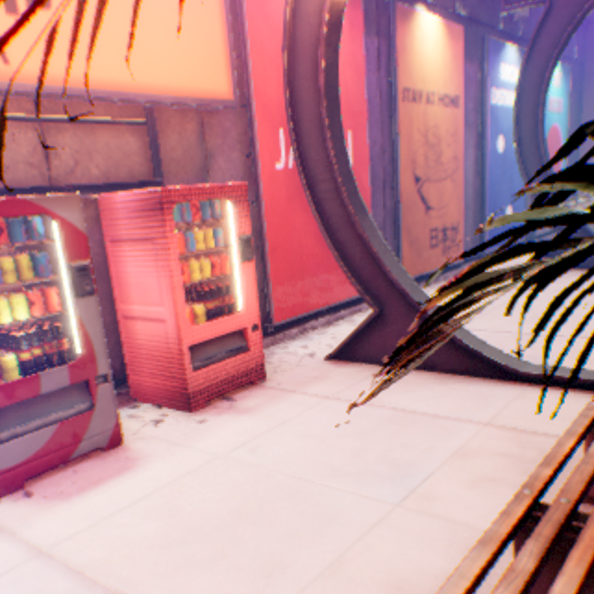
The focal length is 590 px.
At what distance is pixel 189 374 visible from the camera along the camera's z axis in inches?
215

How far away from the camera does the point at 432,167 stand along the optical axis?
443 inches

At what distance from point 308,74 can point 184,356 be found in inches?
127

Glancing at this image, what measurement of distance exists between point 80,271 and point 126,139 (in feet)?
6.98

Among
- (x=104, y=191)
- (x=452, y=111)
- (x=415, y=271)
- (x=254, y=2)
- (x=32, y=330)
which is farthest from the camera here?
(x=452, y=111)

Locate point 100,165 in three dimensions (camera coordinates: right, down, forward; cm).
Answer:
(-191, -123, 590)

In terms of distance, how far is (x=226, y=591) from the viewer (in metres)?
2.83

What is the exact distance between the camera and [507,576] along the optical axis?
6.19ft

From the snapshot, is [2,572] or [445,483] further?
[445,483]

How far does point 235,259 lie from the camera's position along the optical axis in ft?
19.6

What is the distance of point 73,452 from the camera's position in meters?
4.47

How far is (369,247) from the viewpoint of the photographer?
630cm

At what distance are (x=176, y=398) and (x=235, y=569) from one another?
8.98 ft

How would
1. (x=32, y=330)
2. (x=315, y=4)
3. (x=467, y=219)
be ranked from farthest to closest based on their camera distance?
(x=467, y=219)
(x=315, y=4)
(x=32, y=330)

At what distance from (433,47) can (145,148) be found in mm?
6745

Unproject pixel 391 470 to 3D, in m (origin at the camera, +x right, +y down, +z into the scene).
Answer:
(0.65, 1.23, 4.01)

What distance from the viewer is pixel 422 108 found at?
10.9m

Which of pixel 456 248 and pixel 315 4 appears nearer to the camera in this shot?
pixel 315 4

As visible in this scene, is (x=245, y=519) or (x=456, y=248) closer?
(x=245, y=519)

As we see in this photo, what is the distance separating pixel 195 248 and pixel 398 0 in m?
6.76

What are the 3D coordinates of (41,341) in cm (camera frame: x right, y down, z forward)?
(-197, 36, 450)

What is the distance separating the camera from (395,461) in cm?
415

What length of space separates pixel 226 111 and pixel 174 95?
951mm
